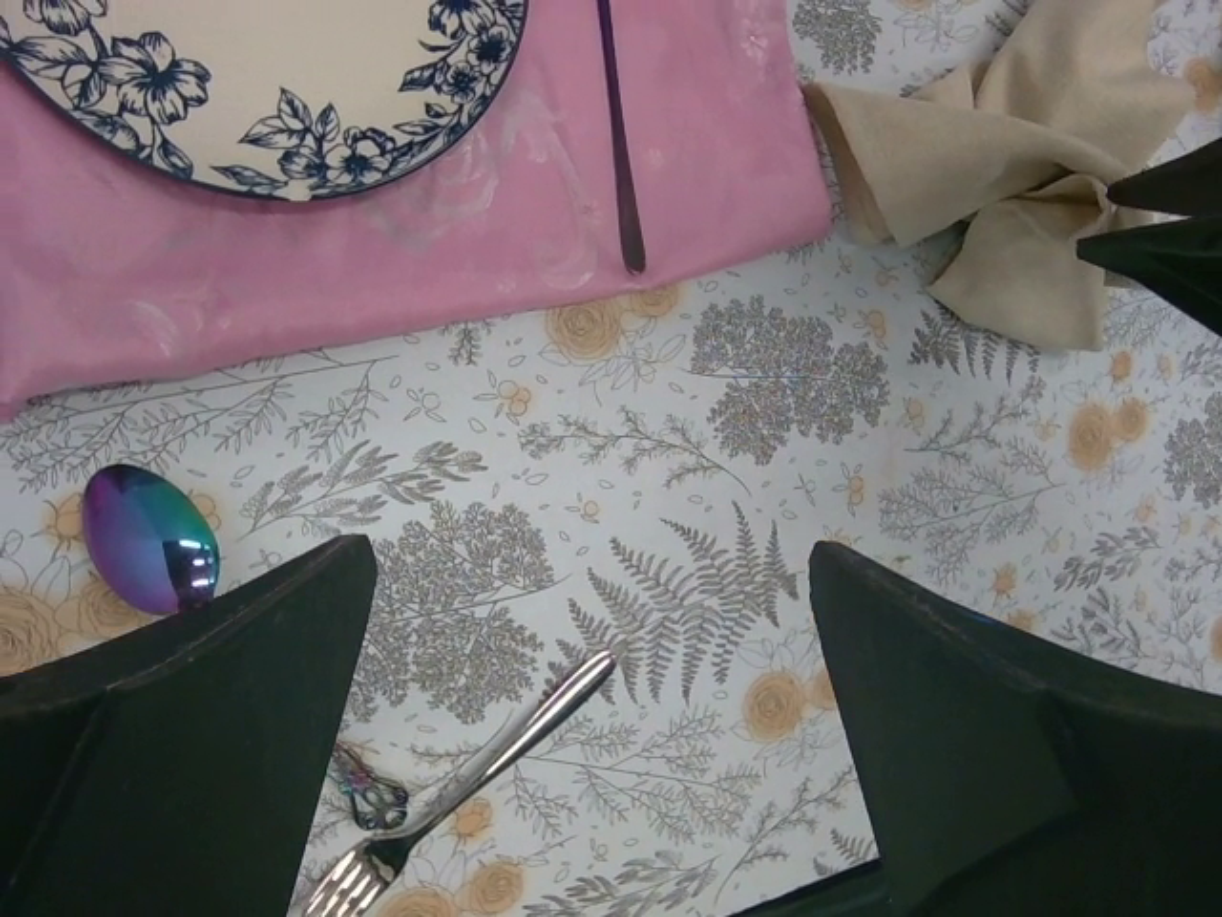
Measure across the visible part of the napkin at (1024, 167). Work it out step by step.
Real size: about 18.1 cm
Edges: (985, 63), (1093, 348)
Apparent size = sqrt((1093 - 985)^2 + (348 - 63)^2) = 305 px
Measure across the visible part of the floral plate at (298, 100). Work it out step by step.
Real size: about 16.3 cm
Edges: (52, 100), (491, 100)
Apparent size = 491 - 52 = 439 px
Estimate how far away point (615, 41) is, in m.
0.361
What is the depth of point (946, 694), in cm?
9.2
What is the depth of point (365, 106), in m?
0.318
